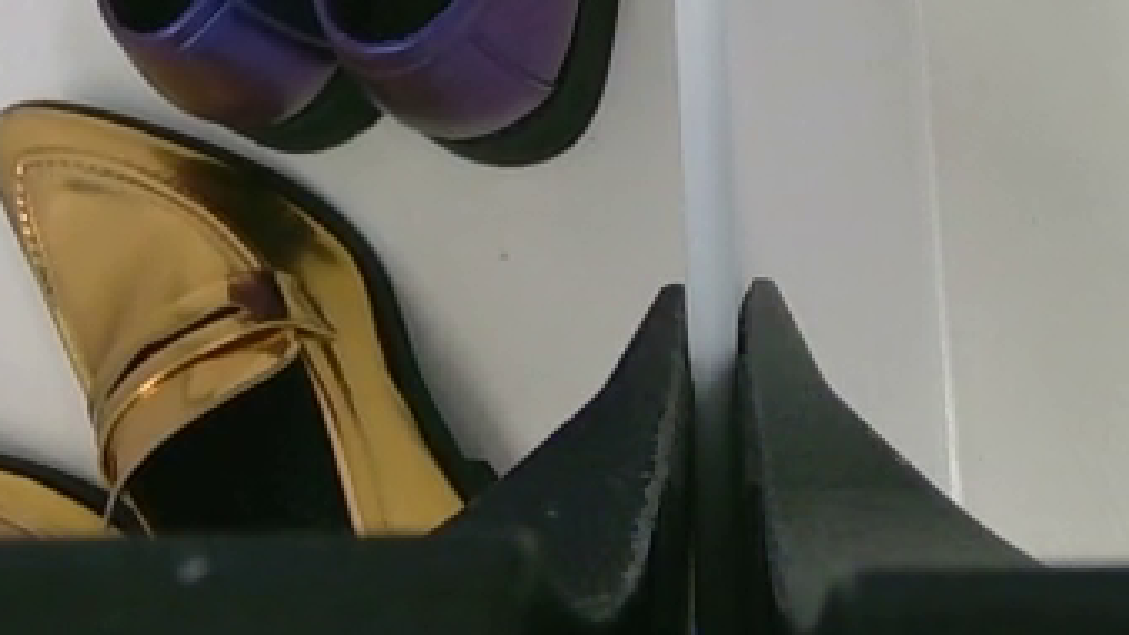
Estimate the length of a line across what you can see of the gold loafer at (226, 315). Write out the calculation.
Actual size: about 10.3 cm
Endpoints: (86, 387), (366, 245)
Size in the image = sqrt((366 - 86)^2 + (387 - 245)^2) = 314 px
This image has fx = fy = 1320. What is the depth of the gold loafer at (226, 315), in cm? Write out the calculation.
Distance = focal length * actual size / size in the image = 1320 * 10.3 / 314 = 43.3 cm
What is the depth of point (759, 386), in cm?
11.0
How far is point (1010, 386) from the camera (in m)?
0.429
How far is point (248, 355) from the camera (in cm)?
40.7
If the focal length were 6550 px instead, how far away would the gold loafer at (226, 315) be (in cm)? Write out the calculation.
Distance = focal length * actual size / size in the image = 6550 * 10.3 / 314 = 214.9 cm
